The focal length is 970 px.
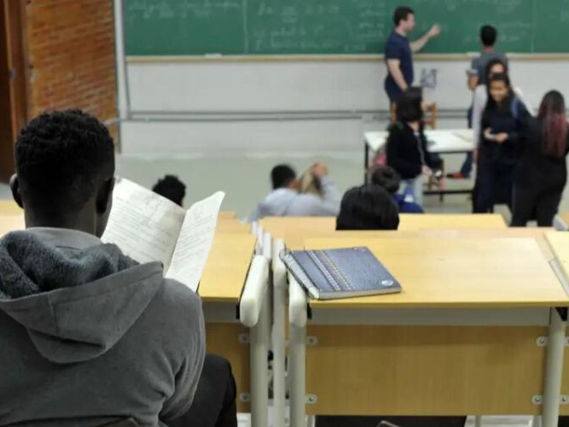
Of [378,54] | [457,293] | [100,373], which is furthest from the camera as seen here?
[378,54]

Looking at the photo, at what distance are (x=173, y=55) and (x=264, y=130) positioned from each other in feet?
3.53

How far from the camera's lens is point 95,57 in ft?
27.8

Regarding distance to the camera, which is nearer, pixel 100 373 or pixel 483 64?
pixel 100 373

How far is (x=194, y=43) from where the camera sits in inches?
345

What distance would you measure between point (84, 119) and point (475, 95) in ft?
17.5

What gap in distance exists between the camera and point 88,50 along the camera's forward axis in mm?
8333

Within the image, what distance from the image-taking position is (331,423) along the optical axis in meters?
3.08

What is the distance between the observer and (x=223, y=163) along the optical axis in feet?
28.4

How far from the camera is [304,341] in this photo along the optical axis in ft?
8.70

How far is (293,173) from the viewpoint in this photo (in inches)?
226

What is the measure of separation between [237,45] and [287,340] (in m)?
6.04

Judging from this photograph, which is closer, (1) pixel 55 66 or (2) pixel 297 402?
(2) pixel 297 402

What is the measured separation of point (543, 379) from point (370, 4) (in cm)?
643

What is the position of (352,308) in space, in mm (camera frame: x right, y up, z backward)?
(183, -255, -2596)

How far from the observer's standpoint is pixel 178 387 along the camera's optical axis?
5.77ft

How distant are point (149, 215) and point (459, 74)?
6967 millimetres

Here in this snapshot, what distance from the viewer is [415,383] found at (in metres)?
2.71

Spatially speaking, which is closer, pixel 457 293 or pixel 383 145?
pixel 457 293

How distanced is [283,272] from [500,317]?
60cm

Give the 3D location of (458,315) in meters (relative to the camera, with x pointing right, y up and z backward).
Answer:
(0.47, -0.27, -2.60)

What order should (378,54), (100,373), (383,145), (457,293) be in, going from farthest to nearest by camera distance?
(378,54), (383,145), (457,293), (100,373)

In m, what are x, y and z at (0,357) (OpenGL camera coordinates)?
(-0.48, -0.24, -1.63)
